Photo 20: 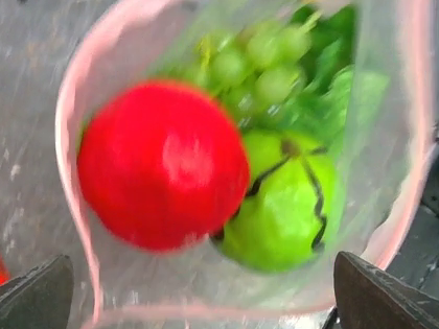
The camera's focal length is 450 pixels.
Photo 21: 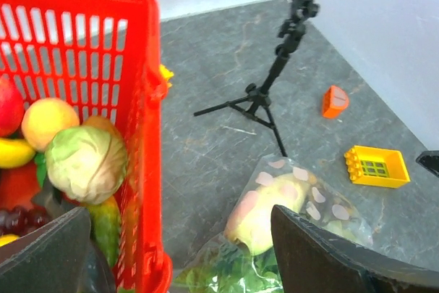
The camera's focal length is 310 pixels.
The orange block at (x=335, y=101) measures 6.3 cm across.
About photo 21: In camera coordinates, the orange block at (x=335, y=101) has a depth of 62.4 cm.
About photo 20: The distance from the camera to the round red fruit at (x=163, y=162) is 17.3 cm.
